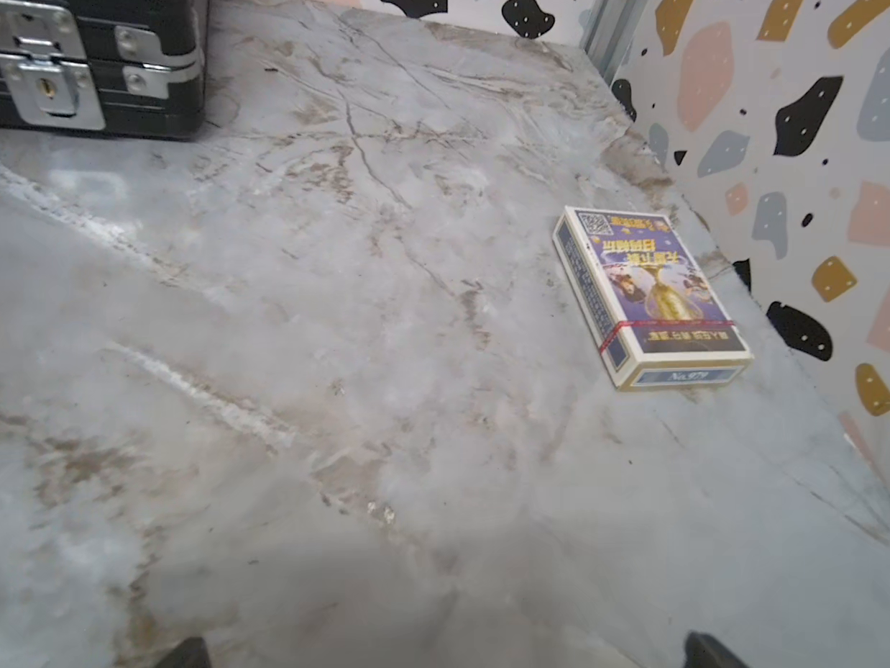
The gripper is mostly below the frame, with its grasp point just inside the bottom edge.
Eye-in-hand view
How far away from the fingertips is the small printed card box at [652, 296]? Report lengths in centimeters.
17cm.
